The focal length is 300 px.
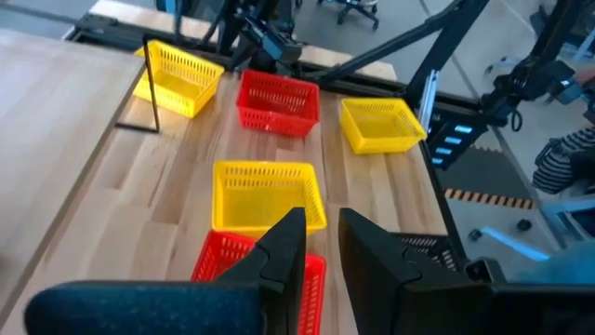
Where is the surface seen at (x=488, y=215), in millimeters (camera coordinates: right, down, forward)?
(1149, 274, 1819)

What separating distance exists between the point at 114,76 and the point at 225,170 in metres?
0.185

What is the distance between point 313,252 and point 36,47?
44.7cm

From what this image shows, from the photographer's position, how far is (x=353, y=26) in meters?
2.786

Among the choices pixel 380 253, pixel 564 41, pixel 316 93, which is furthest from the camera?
pixel 564 41

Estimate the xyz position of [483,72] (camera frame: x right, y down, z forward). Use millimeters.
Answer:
(1609, -858, 2607)

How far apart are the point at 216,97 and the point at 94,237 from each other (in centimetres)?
33.7

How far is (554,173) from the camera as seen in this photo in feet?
4.378

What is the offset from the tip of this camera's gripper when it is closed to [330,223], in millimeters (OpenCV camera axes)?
(40, 68, 381)

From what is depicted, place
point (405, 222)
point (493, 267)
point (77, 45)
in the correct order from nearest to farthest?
point (77, 45), point (493, 267), point (405, 222)

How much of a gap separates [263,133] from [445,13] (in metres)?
0.427

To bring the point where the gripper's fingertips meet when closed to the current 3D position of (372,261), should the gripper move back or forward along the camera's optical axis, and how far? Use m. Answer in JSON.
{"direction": "back", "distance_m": 0.038}

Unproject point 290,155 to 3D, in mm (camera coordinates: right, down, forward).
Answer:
(-17, -27, 561)

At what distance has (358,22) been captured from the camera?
9.399ft

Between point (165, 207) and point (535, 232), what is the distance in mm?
2181

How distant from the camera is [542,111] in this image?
101.00 inches

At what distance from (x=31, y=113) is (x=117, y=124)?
20.2 centimetres

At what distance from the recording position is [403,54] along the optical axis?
6.046ft

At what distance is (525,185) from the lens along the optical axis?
201.0 cm

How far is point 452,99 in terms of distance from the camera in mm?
799

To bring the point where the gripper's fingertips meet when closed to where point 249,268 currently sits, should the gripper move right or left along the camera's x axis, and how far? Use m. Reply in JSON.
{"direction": "left", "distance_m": 0.021}

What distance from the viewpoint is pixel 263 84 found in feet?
1.994

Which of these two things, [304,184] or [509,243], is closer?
[304,184]

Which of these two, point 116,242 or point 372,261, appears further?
point 116,242

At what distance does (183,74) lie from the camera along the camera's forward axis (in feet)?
1.984

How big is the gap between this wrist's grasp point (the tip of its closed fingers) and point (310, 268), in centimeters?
30.6
